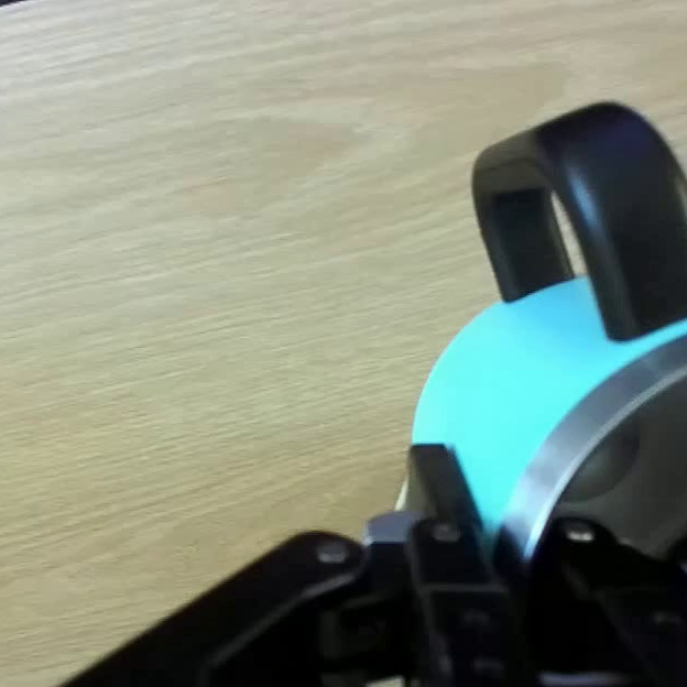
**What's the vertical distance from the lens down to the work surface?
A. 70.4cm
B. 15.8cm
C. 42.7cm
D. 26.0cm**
C. 42.7cm

